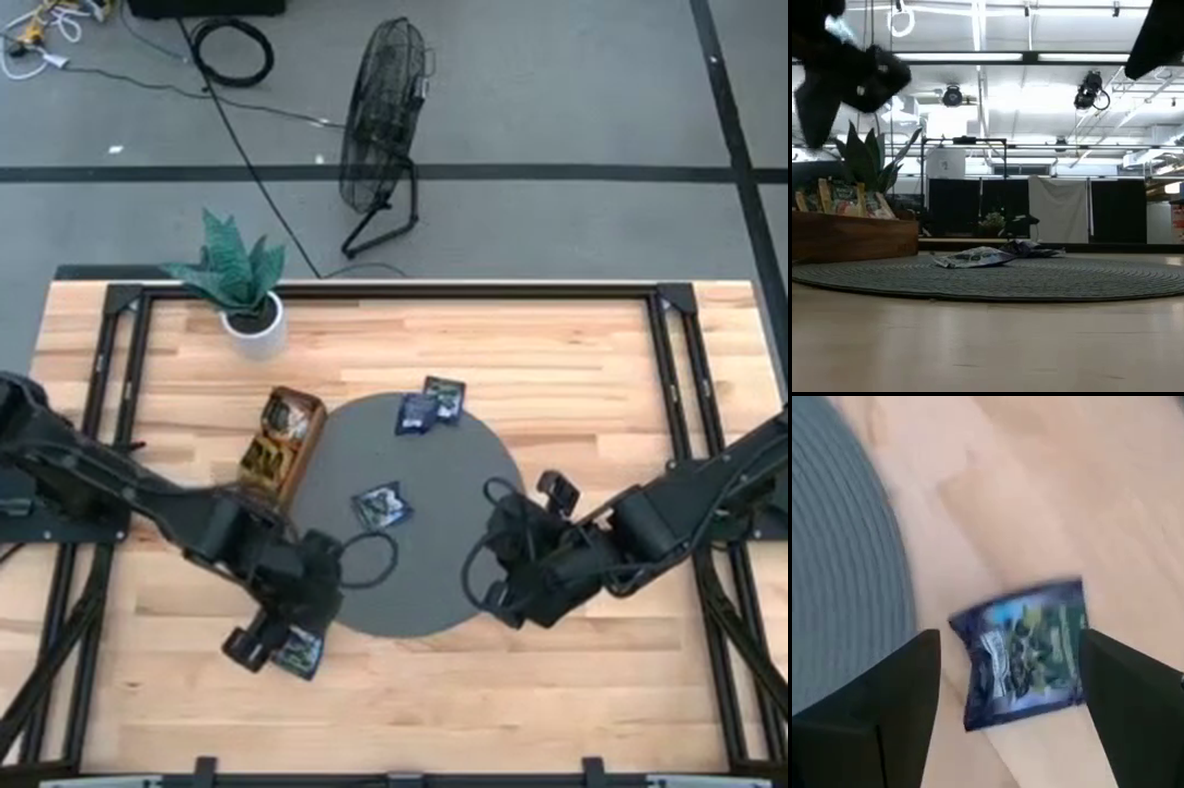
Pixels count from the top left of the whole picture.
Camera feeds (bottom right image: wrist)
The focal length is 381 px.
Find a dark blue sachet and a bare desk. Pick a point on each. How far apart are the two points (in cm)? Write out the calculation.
Dark blue sachet: at (1026, 666), depth ≈ 18.7 cm
Bare desk: at (1162, 544), depth ≈ 21.2 cm
Difference across the image ≈ 10.1 cm
Depth difference = 21.2 − 18.7 = 2.5 cm
Distance = √(difference across the image² + depth difference²) = √(10.1² + 2.5²) = 10.4 cm
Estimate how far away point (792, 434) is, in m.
0.192
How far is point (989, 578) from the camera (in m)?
0.198
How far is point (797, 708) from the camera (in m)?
0.180
